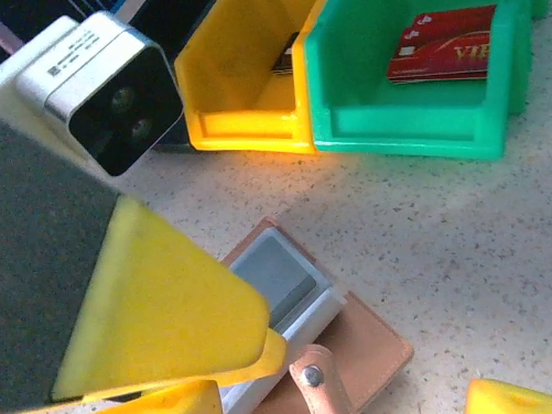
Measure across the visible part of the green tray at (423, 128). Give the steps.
Actual size ≈ 12.8 cm
Edges: (307, 66), (530, 66)
Size in pixels = 530 - 307 = 223 px
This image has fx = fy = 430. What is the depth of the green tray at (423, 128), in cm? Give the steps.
Depth = focal length · actual size / size in pixels = 430 · 12.8 / 223 = 24.7 cm
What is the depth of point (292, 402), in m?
0.215
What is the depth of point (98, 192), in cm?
7.5
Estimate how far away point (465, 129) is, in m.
0.233
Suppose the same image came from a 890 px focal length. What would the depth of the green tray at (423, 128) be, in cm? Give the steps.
Depth = focal length · actual size / size in pixels = 890 · 12.8 / 223 = 51.1 cm
